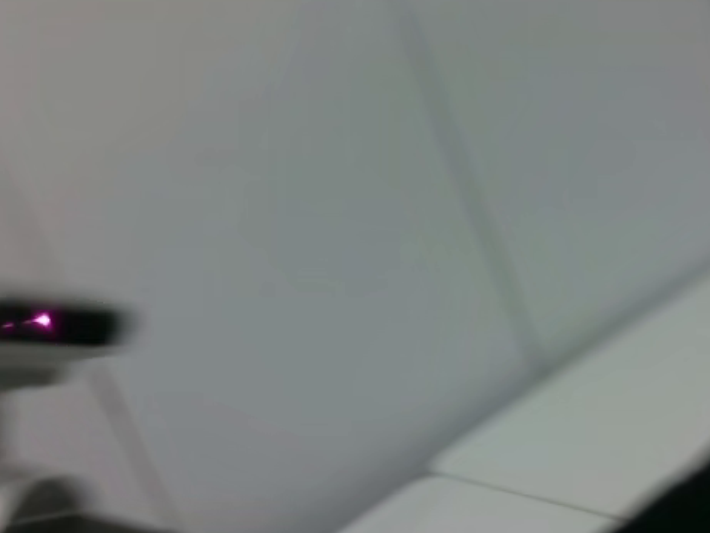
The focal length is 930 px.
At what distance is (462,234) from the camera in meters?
0.939

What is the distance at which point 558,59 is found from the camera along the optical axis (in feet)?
3.188

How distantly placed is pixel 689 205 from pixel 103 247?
644mm

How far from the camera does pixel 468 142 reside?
3.073ft

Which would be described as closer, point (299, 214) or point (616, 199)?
point (299, 214)

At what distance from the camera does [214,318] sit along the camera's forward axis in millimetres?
836

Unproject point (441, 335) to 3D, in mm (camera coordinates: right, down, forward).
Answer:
(87, 69, 934)

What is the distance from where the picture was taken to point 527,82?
37.78 inches

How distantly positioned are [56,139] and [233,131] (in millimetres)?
147

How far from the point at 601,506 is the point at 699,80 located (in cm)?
56.2

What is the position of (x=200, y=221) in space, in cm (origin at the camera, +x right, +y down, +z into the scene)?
(-13.5, -4.0, 82.9)

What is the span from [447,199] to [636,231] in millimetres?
242

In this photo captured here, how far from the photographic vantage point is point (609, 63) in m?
0.995

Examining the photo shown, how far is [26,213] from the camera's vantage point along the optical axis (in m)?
0.770

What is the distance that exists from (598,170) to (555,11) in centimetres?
17.3

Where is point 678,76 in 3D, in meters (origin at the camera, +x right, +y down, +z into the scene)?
(0.360, -0.212, 1.029)

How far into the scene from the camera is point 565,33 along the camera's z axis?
38.29 inches

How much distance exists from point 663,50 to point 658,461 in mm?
504

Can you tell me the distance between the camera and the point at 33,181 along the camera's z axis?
772 mm

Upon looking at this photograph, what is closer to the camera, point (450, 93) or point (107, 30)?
point (107, 30)

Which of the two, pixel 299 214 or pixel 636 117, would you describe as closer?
pixel 299 214
